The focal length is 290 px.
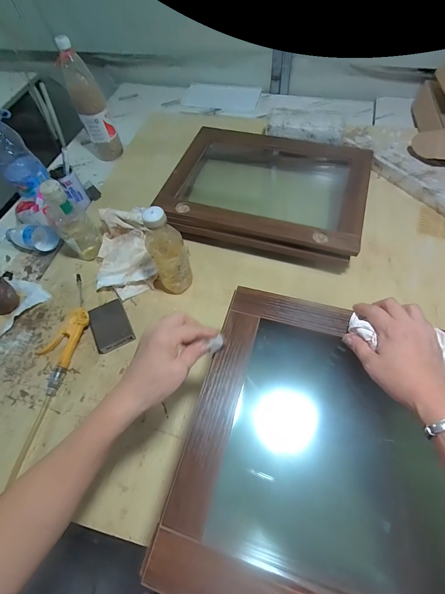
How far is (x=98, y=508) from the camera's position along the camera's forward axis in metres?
0.453

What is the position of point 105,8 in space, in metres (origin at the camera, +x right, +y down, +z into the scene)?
(-0.500, -1.235, 1.231)

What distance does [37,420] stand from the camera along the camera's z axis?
0.521 metres

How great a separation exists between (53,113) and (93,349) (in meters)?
1.375

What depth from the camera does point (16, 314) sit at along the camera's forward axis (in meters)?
0.634

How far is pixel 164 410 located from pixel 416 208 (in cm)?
77.6

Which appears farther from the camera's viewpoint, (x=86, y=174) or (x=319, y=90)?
(x=319, y=90)

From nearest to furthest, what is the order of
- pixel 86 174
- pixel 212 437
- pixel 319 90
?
1. pixel 212 437
2. pixel 86 174
3. pixel 319 90

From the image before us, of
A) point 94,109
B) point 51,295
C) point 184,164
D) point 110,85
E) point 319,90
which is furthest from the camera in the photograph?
point 110,85

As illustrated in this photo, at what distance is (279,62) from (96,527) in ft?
4.565

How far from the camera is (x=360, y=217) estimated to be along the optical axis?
2.097 ft

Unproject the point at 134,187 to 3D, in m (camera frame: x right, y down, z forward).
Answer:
(-0.245, -0.303, 0.801)

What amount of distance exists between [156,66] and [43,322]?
124.6cm

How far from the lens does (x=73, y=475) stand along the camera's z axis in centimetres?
29.1

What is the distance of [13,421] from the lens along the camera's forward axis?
0.535m

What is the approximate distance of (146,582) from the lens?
0.886 feet

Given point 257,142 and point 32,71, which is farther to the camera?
point 32,71

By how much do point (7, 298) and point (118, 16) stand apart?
135.1 centimetres

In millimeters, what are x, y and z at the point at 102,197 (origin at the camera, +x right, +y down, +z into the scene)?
(-342, -284, 820)

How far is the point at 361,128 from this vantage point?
2.893ft

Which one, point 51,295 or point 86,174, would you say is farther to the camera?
point 86,174

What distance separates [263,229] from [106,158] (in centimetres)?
65.7

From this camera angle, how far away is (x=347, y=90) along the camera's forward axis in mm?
1036
